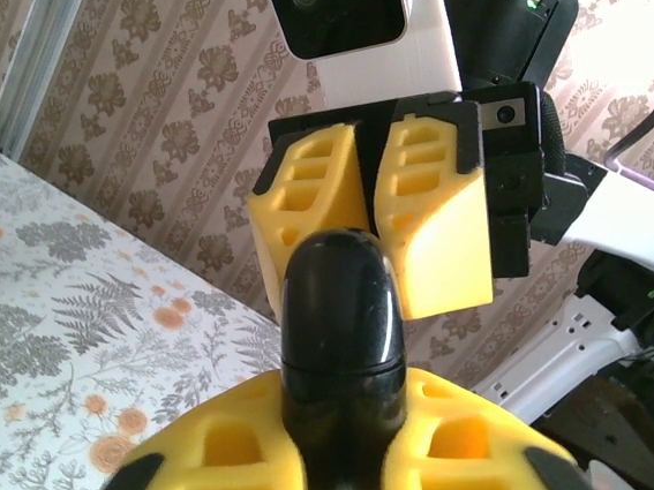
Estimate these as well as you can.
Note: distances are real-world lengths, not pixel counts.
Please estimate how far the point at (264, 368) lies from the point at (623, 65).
67.3 centimeters
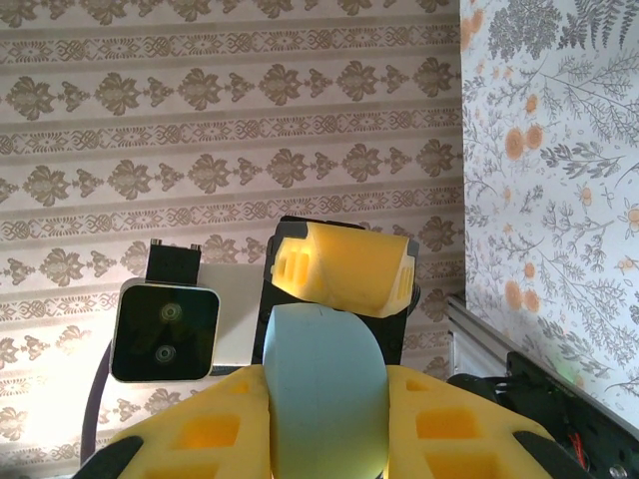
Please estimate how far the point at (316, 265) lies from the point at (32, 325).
77.8 centimeters
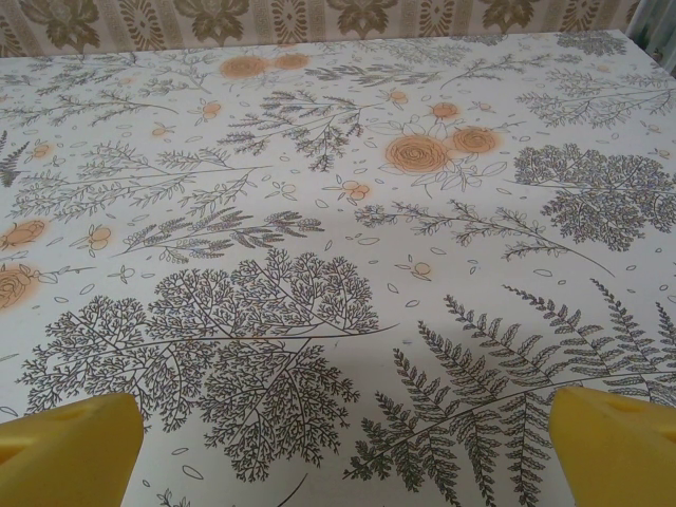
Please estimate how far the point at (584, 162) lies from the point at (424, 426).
19.8 centimeters
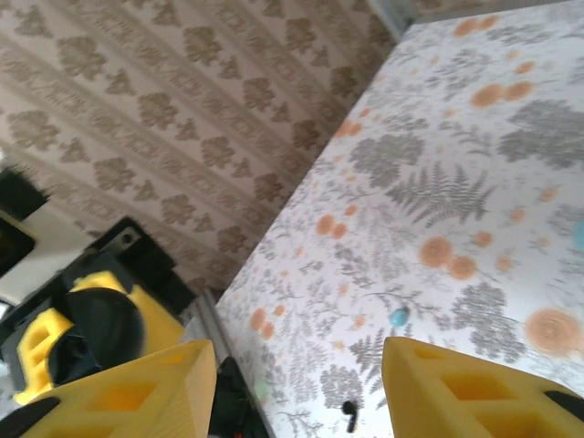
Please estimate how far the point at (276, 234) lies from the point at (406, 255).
30.3 centimeters
